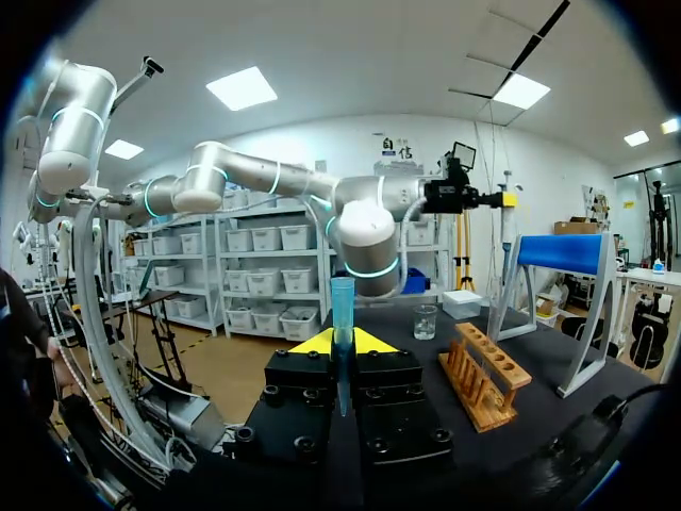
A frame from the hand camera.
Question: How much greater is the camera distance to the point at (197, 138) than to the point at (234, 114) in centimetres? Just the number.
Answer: 35

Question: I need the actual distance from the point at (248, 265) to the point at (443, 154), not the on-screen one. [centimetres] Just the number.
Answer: 278

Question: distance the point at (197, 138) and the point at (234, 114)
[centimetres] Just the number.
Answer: 91

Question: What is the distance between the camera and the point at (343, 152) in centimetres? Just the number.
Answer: 253

